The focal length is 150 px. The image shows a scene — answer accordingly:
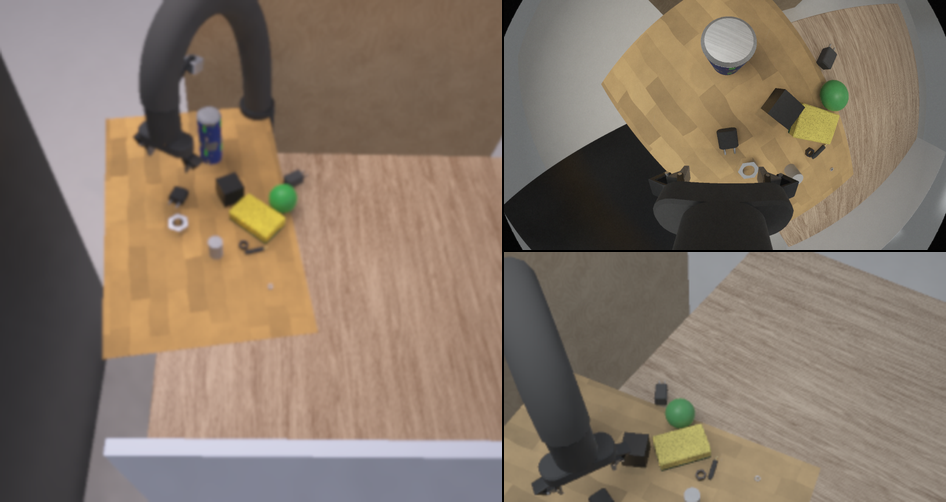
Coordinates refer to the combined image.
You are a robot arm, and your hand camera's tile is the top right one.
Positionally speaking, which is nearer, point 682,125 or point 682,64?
point 682,64

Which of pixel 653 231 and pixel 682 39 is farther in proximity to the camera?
pixel 653 231

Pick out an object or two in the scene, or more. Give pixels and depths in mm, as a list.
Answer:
- cube [782,107]: 222 mm
- cylinder [793,172]: 275 mm
- ball [834,95]: 209 mm
- plug [728,139]: 263 mm
- can [728,44]: 120 mm
- nut [749,172]: 300 mm

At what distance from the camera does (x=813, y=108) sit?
0.796 ft

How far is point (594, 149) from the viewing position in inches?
11.38

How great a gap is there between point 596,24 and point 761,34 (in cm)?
181.3

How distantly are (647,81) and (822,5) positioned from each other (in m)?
1.643

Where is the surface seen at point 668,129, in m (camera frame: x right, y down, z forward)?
(-0.113, 0.009, 0.282)

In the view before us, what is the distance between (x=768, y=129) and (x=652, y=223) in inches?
17.01

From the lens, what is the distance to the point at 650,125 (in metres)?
0.280

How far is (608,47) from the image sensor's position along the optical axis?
97.6 centimetres

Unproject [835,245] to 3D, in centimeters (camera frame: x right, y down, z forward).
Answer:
(41.5, 45.9, 31.2)

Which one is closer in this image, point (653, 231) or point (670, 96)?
point (670, 96)

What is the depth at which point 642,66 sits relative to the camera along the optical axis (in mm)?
246

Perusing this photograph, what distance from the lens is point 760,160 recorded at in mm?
302

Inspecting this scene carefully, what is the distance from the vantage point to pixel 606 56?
3.278 ft

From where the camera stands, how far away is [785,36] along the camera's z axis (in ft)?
0.762

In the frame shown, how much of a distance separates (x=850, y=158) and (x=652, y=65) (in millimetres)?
549
